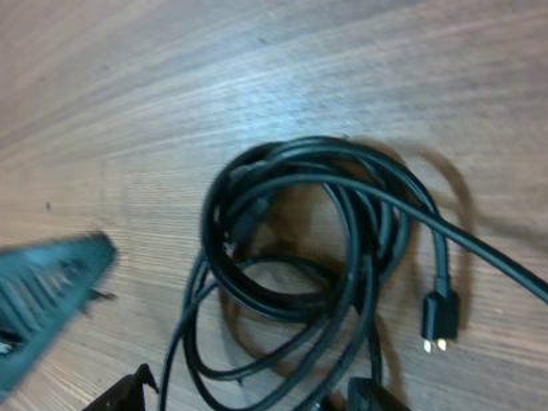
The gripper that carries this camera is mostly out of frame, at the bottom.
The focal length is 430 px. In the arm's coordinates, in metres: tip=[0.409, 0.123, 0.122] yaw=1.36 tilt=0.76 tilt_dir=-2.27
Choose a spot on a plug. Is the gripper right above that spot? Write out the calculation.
Plug: pixel (440, 307)
Where the gripper would land: (432, 298)
Gap right in the image ~ 0.004 m
Gap up in the image ~ -0.003 m
Image right, in the arm's axes = (cos(yaw), sin(yaw)) = (cos(1.36), sin(1.36)) = (0.209, 0.978)
Image up, in the arm's axes = (-sin(yaw), cos(yaw)) = (-0.978, 0.209)
Move = gap right * image right + gap up * image up = 0.004 * (0.209, 0.978) + (-0.003) * (-0.978, 0.209) = (0.004, 0.003) m
Goal = tip + move = (0.409, 0.123) + (0.004, 0.003) = (0.413, 0.126) m
Distance to move = sqrt(0.004**2 + 0.003**2) = 0.005 m
Lined up (within 0.02 m)? 0.005 < 0.02, so yes
